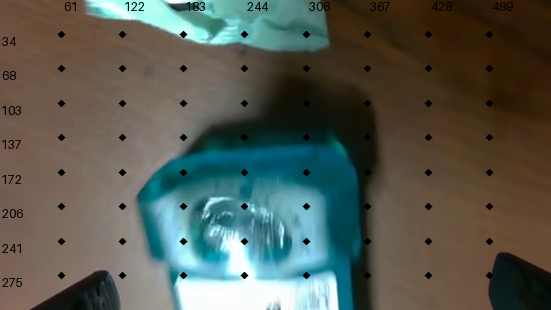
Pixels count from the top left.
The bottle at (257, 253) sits 11.3cm from the camera.
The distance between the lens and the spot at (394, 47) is 12.5cm.
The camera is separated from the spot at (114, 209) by 16.0cm.
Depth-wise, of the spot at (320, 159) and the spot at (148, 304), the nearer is the spot at (320, 159).
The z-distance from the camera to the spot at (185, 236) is 11.6cm.
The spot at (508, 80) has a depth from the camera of 12.3cm.
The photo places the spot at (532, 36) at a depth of 11.8cm.
